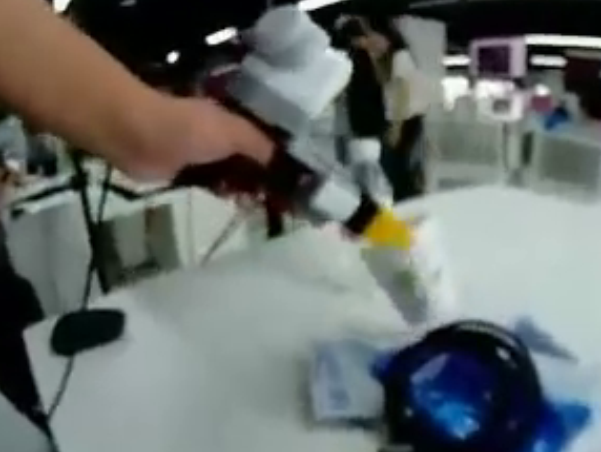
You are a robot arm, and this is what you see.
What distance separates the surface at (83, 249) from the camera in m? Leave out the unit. 1.594
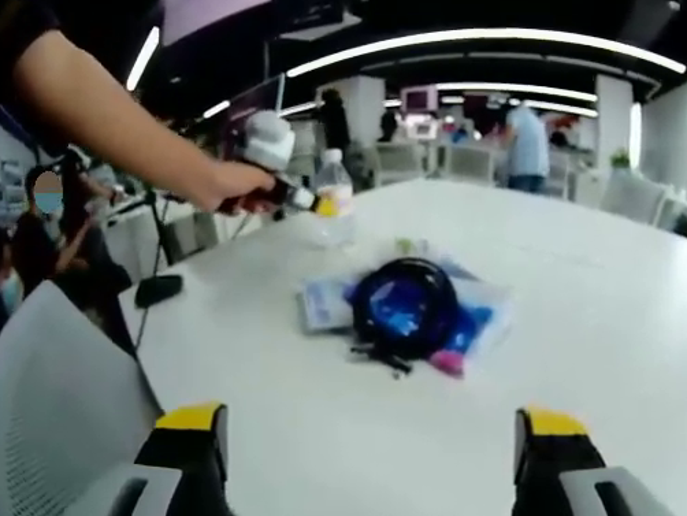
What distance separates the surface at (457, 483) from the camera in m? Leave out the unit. 0.137
